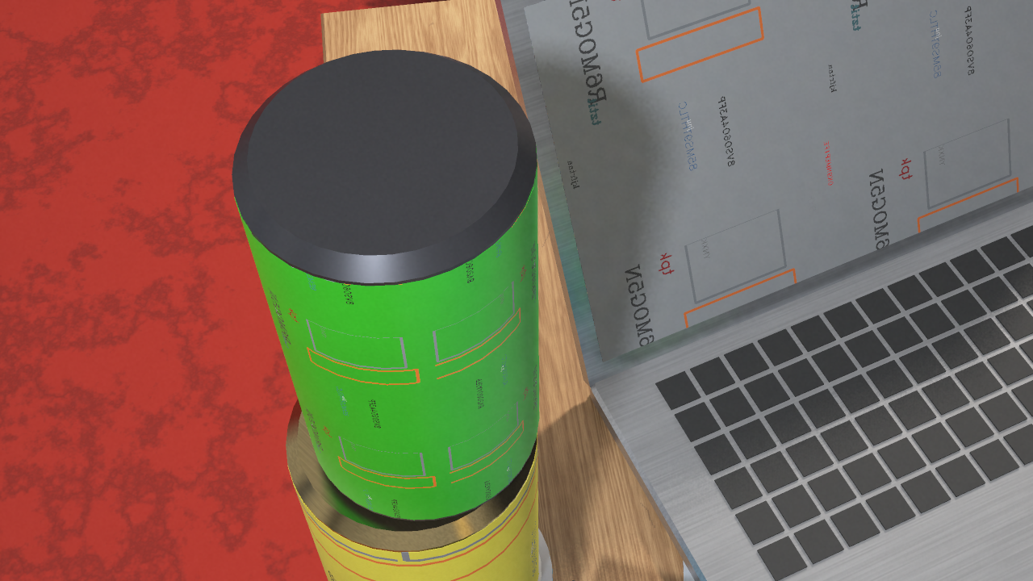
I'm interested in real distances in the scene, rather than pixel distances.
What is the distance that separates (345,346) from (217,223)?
136.6 cm

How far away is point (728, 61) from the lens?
579 mm

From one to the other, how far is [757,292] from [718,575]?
14.7cm

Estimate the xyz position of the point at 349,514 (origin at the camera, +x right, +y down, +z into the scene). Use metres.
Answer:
(-0.047, 0.063, 0.359)

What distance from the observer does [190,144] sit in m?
1.677

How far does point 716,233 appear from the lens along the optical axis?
612mm

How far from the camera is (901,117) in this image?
62.6 cm

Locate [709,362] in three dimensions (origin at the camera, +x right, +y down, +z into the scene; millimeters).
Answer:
(94, 35, 625)

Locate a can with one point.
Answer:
(401, 273)

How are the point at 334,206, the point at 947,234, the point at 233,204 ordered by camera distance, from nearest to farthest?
1. the point at 334,206
2. the point at 947,234
3. the point at 233,204

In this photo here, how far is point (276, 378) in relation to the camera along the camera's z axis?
57.94 inches

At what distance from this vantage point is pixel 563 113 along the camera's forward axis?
0.559m

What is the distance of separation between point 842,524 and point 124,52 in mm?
1452

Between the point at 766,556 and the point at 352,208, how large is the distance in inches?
14.23

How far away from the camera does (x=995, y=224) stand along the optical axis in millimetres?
671

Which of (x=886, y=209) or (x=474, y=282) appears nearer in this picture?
(x=474, y=282)

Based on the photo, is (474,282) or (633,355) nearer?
(474,282)

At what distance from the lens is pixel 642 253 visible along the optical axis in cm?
60.2
